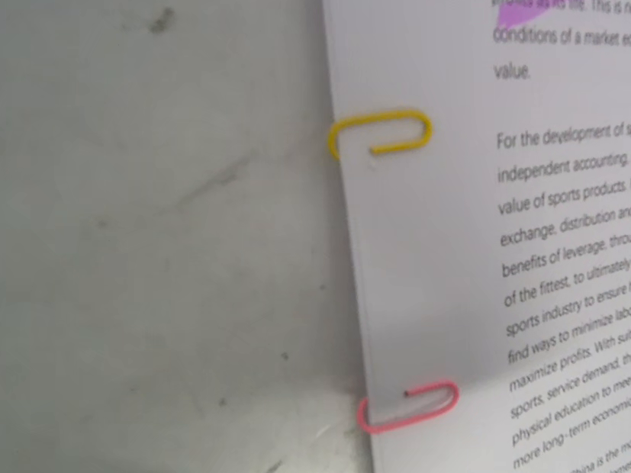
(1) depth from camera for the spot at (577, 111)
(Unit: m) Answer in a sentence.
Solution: The spot at (577, 111) has a depth from the camera of 0.107 m.
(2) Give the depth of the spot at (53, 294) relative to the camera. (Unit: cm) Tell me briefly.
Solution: The spot at (53, 294) sits 8.5 cm from the camera.
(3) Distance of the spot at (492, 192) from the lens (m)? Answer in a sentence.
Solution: The camera sees the spot at (492, 192) at a depth of 0.104 m.
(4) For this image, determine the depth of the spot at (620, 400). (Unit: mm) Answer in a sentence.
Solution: The spot at (620, 400) lies at roughly 127 mm from the camera.
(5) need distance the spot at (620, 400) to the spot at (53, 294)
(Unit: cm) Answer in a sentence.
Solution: The direct distance between the spot at (620, 400) and the spot at (53, 294) works out to 13.3 cm.
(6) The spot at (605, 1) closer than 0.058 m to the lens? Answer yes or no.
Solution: No.
